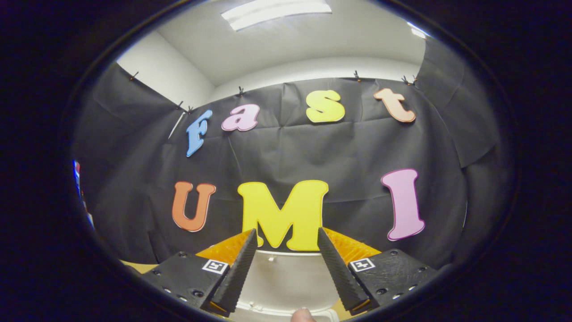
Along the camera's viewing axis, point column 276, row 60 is 1425 mm out.
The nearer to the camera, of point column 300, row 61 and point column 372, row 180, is point column 372, row 180.
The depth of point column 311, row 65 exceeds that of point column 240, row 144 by 674 mm.
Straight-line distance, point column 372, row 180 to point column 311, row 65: 1702 mm.
